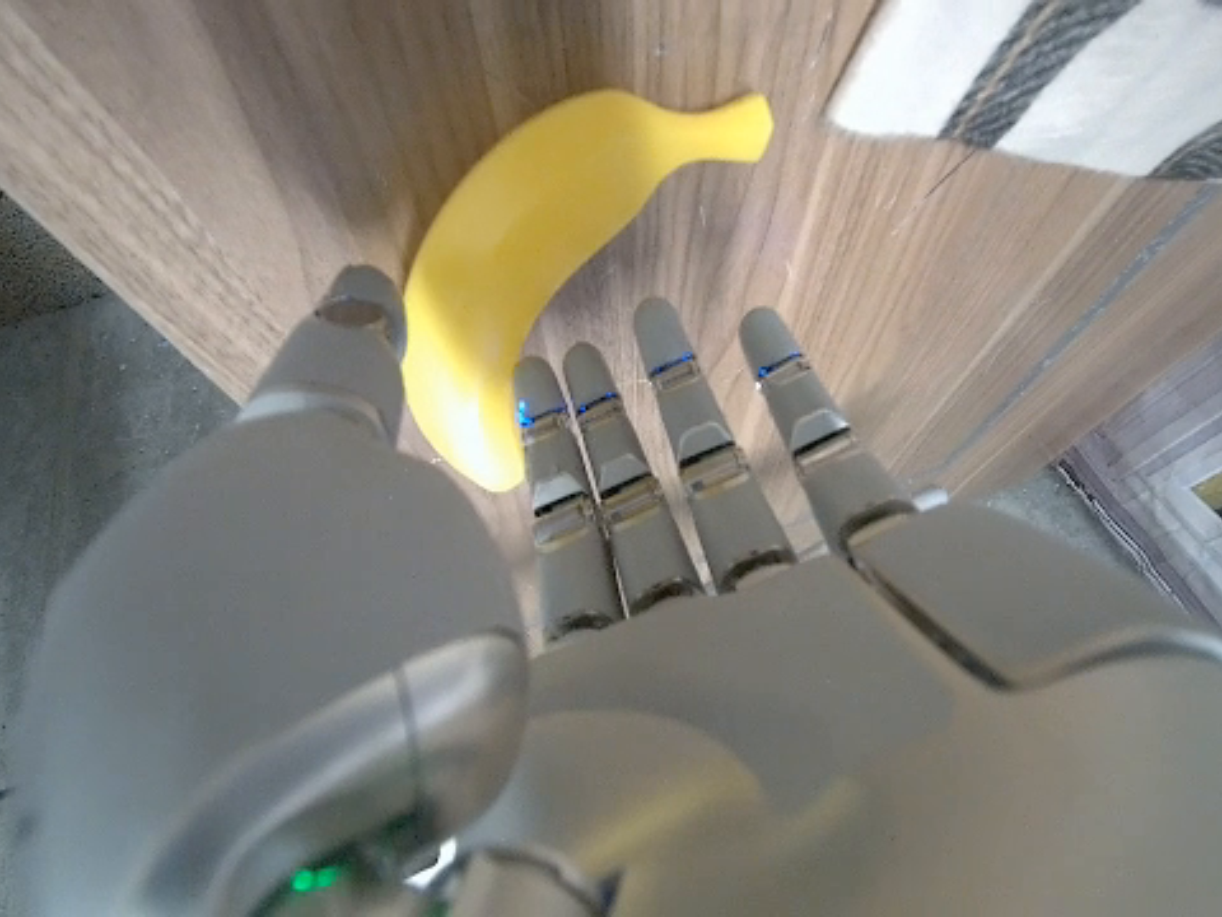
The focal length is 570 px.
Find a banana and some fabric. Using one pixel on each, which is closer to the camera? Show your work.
Banana: pixel (561, 182), depth ≈ 14.2 cm
Fabric: pixel (1218, 90), depth ≈ 22.0 cm
Depths: 14.2 < 22.0
Closer to the camera: banana
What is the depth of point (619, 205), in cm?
15.1
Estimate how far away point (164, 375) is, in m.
1.000
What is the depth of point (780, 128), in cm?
17.7
